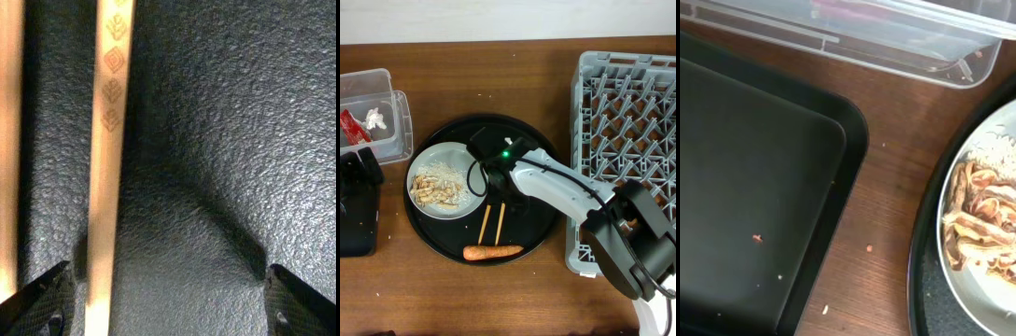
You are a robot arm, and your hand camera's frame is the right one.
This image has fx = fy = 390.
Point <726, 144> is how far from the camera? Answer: 26.7 centimetres
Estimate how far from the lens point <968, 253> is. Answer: 27.0 centimetres
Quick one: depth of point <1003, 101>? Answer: 27.2 centimetres
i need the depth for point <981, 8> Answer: 26.7 centimetres
